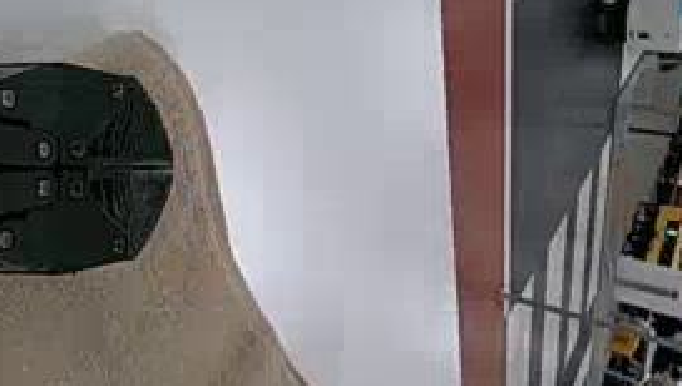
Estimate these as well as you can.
Estimate the true distance between the spot at [490, 144] and the spot at [392, 83]. Give it in m.
Approx. 2.69 metres
Distance of the spot at [537, 344] from the lens in m?
Approx. 4.80 metres
The spot at [570, 66] is it farther from camera than the spot at [392, 83]? True or false?
True
How much more distant than the spot at [490, 144] is the spot at [648, 8] in m?
Approx. 1.32 metres
Need depth of the spot at [537, 342] from the camera. Give it in m.
Approx. 4.78 metres
At what distance from the camera does the spot at [557, 119] appear in m?
Approx. 4.11 metres
Could you tell me how far apart the spot at [570, 66] and the spot at [557, 119] really are in m?
Approx. 0.45 metres
Please estimate how far the spot at [537, 344] lies from the spot at [648, 8]. Give it in m.
Approx. 2.99 metres
